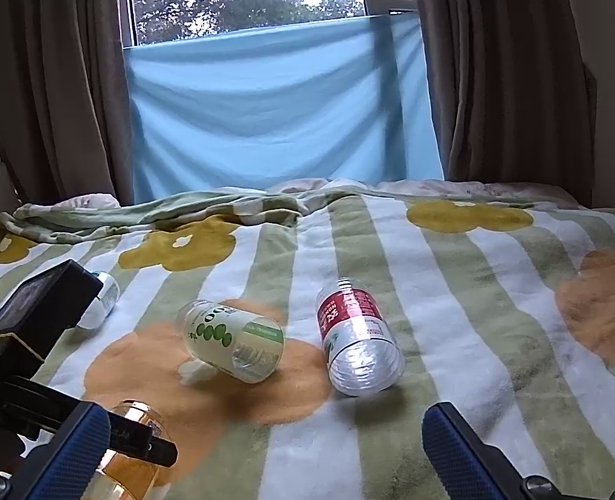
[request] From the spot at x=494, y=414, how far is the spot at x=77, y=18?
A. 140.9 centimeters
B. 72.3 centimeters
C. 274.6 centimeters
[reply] A
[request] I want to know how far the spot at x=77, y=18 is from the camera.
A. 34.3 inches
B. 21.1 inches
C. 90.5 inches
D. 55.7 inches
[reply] A
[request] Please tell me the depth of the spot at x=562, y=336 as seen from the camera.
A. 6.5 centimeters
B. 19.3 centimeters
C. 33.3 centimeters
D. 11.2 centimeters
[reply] C
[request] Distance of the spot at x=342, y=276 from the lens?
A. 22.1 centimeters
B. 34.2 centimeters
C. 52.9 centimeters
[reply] C
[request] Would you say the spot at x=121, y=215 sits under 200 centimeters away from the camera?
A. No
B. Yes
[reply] B
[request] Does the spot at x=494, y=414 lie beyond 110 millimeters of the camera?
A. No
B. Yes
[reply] B
